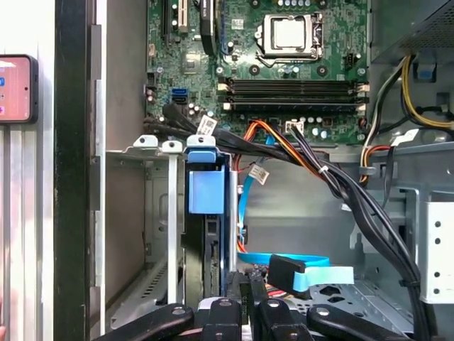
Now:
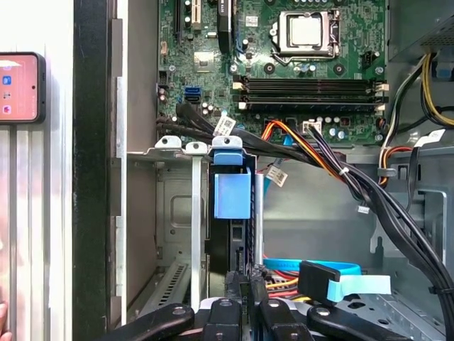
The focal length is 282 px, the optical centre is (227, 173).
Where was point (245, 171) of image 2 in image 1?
[219, 169]
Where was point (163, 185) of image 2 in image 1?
[152, 183]
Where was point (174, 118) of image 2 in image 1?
[162, 119]
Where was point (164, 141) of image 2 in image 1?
[142, 140]
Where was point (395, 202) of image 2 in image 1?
[371, 199]
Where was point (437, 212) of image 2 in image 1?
[414, 208]
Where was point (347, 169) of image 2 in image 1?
[327, 167]
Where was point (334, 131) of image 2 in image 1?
[317, 130]
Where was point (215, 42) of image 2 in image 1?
[201, 45]
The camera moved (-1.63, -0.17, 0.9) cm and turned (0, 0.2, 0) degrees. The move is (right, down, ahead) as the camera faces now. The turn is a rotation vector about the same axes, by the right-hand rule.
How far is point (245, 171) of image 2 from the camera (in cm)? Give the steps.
Match in image 1: (219, 169)
Lens distortion: small
Without the rotation = (219, 169) rotated by (0, -0.2, 0) degrees = (218, 169)
Parallax in x = 218 - 245 = -27 px
Pixels from centre = 218 - 227 = -9 px
Depth = (focal length × move right - pixels from centre × move ahead) / parallax = (282 × (-1.63) - (-9) × 0.9) / (-27) = (-459.66 - (-8.1)) / (-27) = -451.56 / (-27) = 16.7 cm
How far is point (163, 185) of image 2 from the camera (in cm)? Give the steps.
Match in image 1: (152, 183)
Lens distortion: small
Without the rotation = (152, 183) rotated by (0, -0.2, 0) degrees = (151, 183)
Parallax in x = 151 - 163 = -12 px
Pixels from centre = 151 - 227 = -76 px
Depth = (focal length × move right - pixels from centre × move ahead) / parallax = (282 × (-1.63) - (-76) × 0.9) / (-12) = (-459.66 - (-68.4)) / (-12) = -391.26 / (-12) = 32.6 cm
